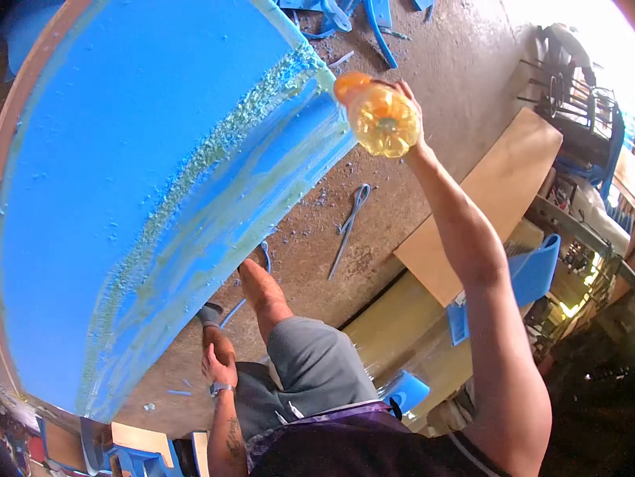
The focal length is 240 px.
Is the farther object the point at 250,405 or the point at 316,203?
the point at 316,203

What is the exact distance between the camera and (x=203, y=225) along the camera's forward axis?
44.4 cm

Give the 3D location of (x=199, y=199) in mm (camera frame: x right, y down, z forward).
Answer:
(-219, -73, 412)

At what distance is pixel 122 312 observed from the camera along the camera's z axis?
43.4cm

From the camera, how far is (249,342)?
1255 mm

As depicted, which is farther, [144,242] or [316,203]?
[316,203]

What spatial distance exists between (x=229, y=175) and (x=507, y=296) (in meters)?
0.478

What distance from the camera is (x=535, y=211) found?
1.167 m

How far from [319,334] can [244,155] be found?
1.314 ft

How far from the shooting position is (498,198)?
1.239 metres

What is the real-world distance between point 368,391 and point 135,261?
54.9cm

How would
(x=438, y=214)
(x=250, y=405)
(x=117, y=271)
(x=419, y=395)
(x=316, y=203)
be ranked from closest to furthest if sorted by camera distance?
(x=438, y=214) → (x=117, y=271) → (x=250, y=405) → (x=316, y=203) → (x=419, y=395)

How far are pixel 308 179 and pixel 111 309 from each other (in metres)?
0.570

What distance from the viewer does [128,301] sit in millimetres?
429

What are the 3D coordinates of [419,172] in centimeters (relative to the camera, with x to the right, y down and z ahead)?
(15.2, -9.8, 33.3)

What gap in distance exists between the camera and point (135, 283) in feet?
1.375

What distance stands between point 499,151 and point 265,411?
6.089ft

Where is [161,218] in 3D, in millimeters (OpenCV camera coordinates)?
(-292, -36, 389)

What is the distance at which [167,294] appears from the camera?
481mm

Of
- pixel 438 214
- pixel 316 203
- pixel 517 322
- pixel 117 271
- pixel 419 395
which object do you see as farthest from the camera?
pixel 419 395

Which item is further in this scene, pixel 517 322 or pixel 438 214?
pixel 438 214

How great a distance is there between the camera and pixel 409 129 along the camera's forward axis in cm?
21.8

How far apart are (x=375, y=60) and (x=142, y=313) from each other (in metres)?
1.140
